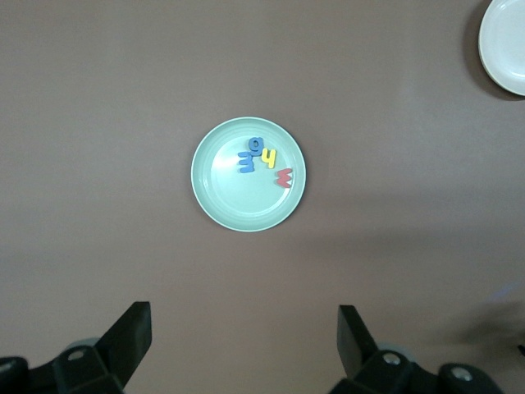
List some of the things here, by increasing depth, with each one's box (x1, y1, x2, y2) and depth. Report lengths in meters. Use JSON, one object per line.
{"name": "white plate", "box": [479, 0, 525, 95], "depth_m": 0.540}
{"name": "yellow number four", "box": [261, 148, 276, 169], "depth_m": 0.564}
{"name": "blue letter", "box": [238, 152, 254, 173], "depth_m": 0.568}
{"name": "mint green plate", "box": [191, 117, 306, 232], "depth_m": 0.575}

